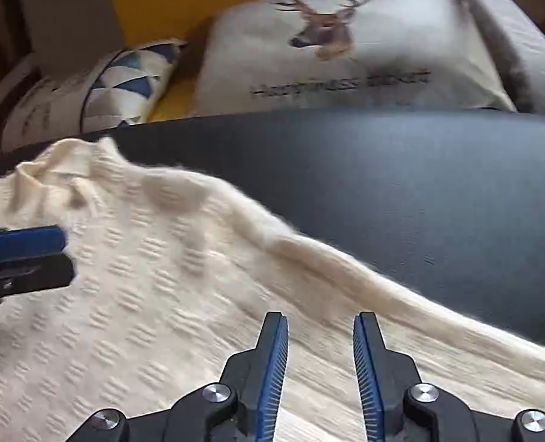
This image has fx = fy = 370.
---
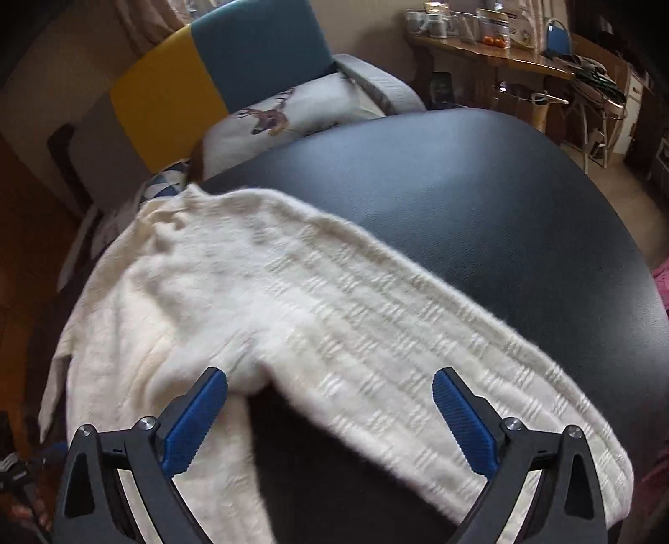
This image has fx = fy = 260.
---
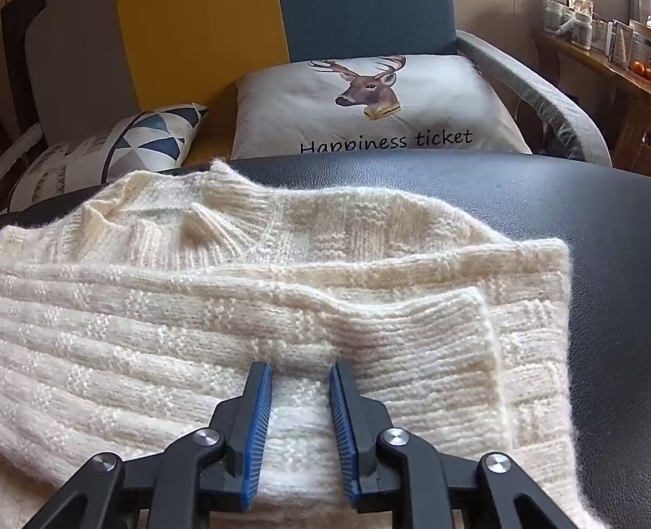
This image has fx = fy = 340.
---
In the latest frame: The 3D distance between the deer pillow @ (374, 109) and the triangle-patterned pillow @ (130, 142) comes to 44.3 cm.
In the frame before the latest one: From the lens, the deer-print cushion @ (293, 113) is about 52.2 cm away.
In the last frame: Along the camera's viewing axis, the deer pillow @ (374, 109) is 50.3 cm out.
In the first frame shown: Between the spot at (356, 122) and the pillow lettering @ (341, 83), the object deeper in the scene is the pillow lettering @ (341, 83).
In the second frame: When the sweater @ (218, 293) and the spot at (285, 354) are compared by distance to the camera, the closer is the spot at (285, 354).
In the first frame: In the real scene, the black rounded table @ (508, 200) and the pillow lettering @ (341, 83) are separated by 37.9 cm, point to point.
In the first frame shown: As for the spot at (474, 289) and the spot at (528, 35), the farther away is the spot at (528, 35).
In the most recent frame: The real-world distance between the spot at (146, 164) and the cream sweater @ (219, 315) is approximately 50.3 cm.
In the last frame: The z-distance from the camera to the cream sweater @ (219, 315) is 14.3 cm.
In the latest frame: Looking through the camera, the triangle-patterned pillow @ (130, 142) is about 53.8 cm away.
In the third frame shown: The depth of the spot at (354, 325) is 13.4 cm.
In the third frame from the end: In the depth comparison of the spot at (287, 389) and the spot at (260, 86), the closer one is the spot at (287, 389).
